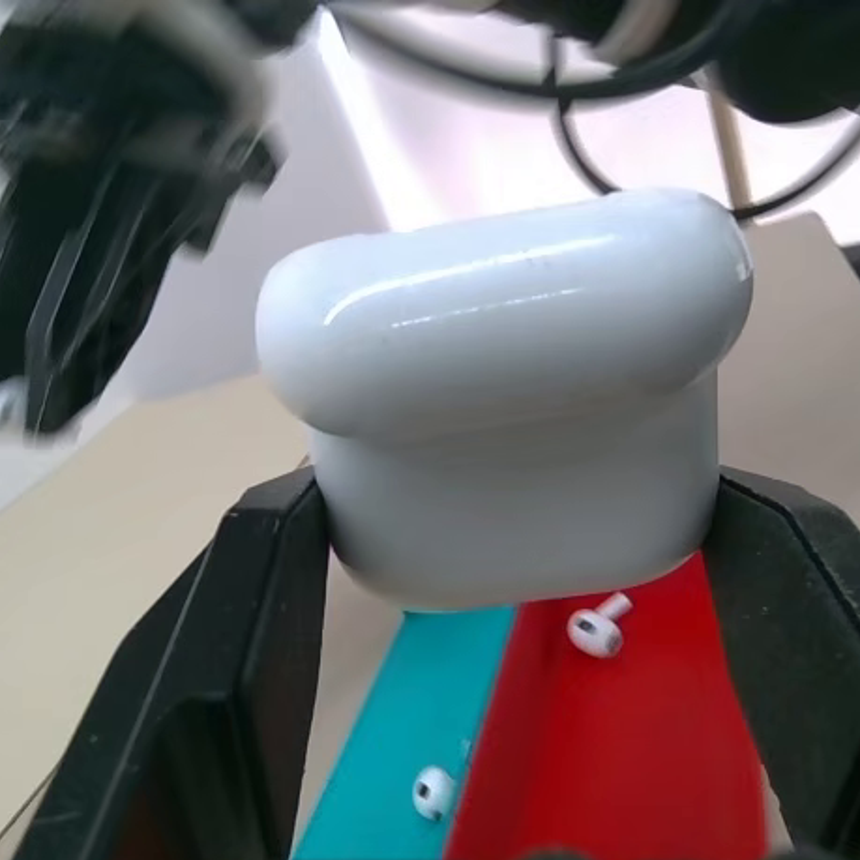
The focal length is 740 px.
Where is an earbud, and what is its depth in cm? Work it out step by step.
Location: (594, 632)
Endpoints: (594, 609), (616, 653)
Apparent span = √((616 - 594)² + (653 - 609)²) = 49 px
Real span ≈ 1.7 cm
Distance = focal length · real span / apparent span = 740 · 1.7 / 49 = 25.7 cm
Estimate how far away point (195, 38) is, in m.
0.16
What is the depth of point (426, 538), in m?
0.09
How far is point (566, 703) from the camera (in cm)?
24.6
